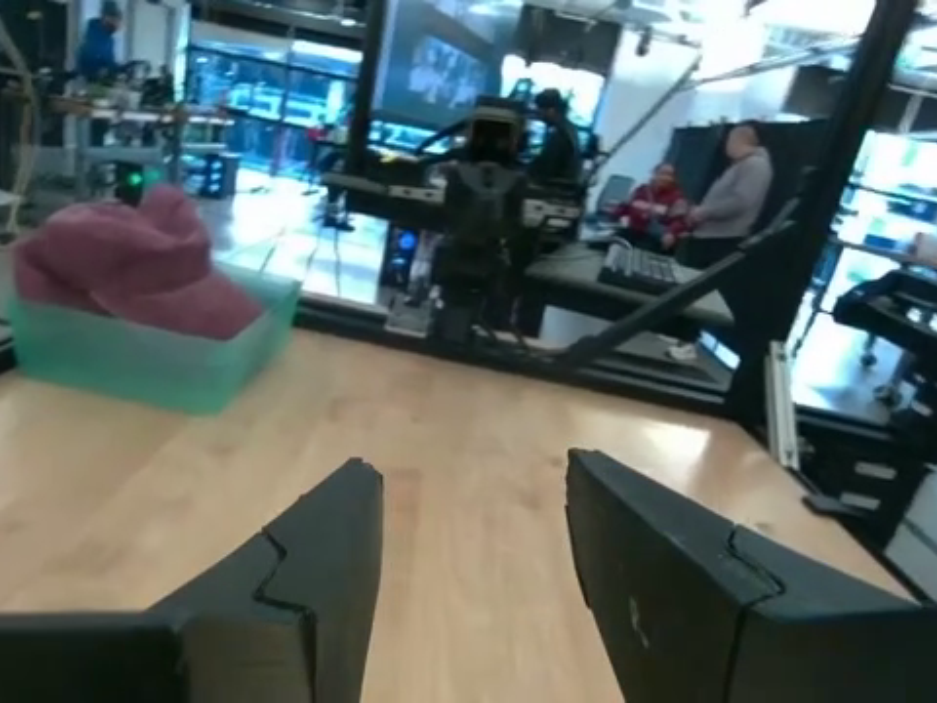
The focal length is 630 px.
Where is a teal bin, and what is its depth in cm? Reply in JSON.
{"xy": [157, 368], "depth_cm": 49.4}
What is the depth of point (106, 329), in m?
0.483
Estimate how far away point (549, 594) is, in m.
0.376
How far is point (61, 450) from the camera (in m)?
0.421
